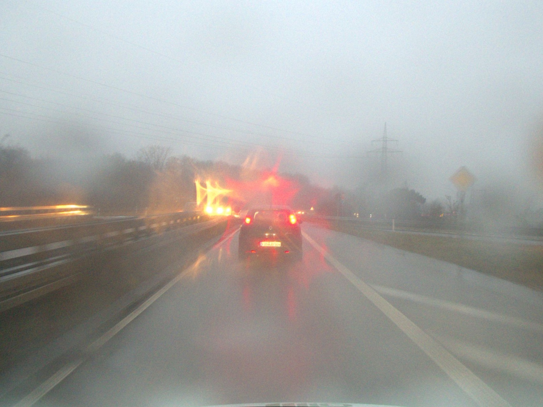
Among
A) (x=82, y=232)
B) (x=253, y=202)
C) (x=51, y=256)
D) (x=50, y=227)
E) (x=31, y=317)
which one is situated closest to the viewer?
(x=31, y=317)

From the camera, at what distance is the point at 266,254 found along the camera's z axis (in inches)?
506

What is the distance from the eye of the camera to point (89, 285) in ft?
30.2

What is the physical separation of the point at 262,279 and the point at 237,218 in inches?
58.1

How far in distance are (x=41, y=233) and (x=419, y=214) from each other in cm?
1305

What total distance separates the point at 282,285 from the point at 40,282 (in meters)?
7.10

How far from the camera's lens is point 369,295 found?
30.6 ft

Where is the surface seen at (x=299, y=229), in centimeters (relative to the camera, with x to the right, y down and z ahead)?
(65, 59, 1294)

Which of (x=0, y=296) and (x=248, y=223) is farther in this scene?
(x=248, y=223)

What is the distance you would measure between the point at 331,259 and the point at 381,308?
23.5 ft

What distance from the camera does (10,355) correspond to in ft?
16.8

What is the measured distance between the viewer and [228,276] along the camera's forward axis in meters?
12.7

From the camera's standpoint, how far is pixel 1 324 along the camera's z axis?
6.27 metres

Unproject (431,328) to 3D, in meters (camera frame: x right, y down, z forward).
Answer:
(1.92, 1.43, 6.55)

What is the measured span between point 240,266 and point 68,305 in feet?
19.2

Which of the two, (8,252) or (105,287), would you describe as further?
(105,287)

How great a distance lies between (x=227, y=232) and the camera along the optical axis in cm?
1279

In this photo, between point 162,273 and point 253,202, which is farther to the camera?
point 253,202

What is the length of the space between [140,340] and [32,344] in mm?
1248

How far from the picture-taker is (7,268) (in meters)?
7.02

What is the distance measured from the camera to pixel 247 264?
42.3ft

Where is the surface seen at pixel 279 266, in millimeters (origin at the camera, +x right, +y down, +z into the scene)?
(189, 1402, 12837)

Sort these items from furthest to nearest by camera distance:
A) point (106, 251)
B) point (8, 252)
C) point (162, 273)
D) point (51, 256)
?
point (162, 273) > point (106, 251) > point (51, 256) > point (8, 252)
